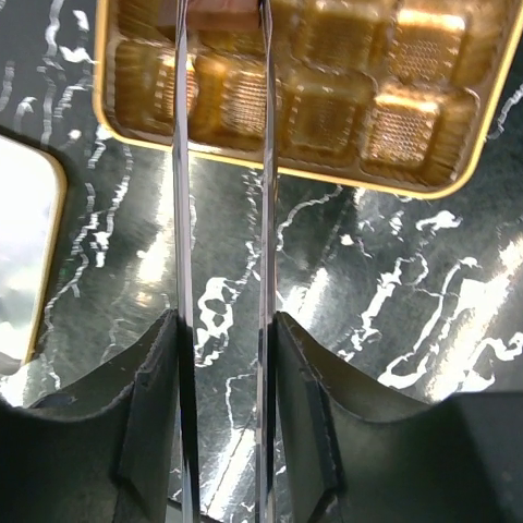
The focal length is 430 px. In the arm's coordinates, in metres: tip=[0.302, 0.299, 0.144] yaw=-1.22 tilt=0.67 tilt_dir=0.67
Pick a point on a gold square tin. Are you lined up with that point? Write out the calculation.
Gold square tin: at (391, 84)
Going straight down, the gripper lands at: (277, 248)
Gap right in the image ≈ 0.061 m
Gap up in the image ≈ 0.093 m
Image right, in the arm's axes = (cos(yaw), sin(yaw)) = (cos(-1.22), sin(-1.22)) = (0.344, -0.939)
Image up, in the arm's axes = (-sin(yaw), cos(yaw)) = (0.939, 0.344)
Move = gap right × image right + gap up × image up = 0.061 × (0.344, -0.939) + 0.093 × (0.939, 0.344) = (0.108, -0.025) m
New position = tip + move = (0.302, 0.299) + (0.108, -0.025) = (0.410, 0.274) m
Length of the move = √(0.108² + (-0.025)²) = 0.111 m
Lined up (within 0.02 m)? 0.111 ≥ 0.02, so no
